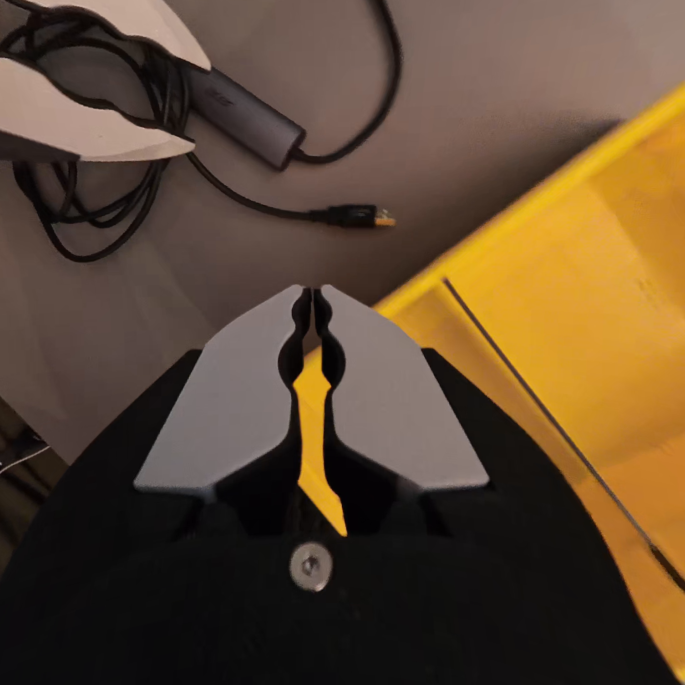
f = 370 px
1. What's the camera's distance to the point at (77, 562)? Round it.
0.05 m
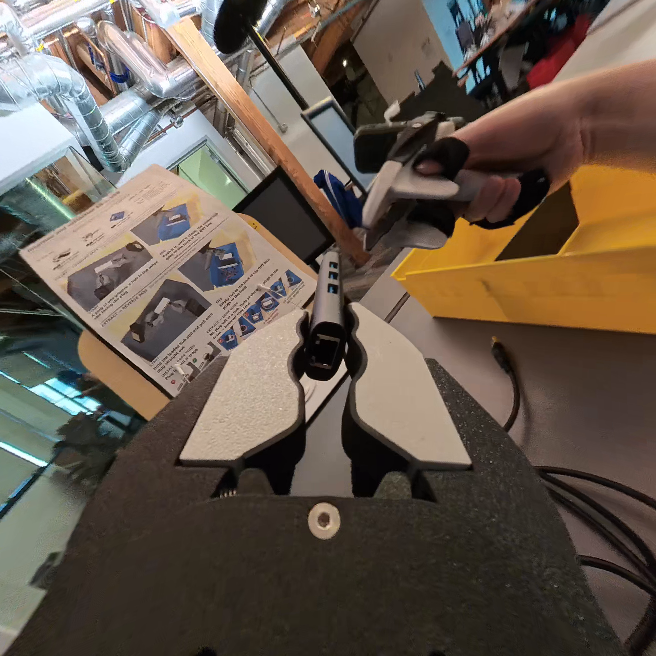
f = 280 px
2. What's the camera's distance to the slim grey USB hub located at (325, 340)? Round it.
0.11 m
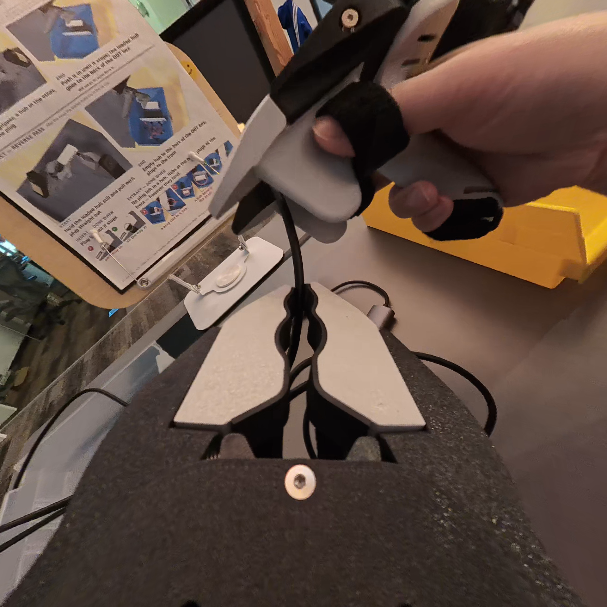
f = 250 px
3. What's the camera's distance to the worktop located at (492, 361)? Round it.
0.23 m
